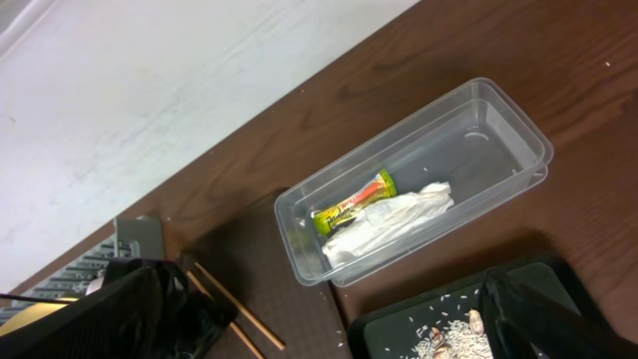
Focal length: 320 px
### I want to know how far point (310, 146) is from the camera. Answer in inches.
23.0 in

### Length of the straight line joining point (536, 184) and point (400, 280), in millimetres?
214 mm

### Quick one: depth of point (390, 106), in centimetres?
53.8 cm

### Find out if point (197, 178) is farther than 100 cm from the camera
nope

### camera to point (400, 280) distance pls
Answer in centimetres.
44.4 cm

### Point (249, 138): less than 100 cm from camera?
yep

